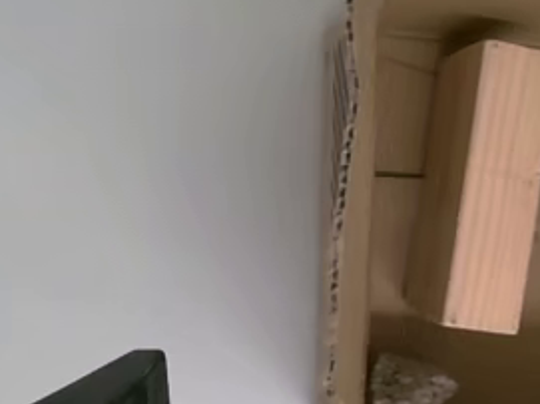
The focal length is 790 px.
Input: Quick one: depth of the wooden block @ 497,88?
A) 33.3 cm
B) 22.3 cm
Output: A)
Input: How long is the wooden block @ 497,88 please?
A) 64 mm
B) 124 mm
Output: B)
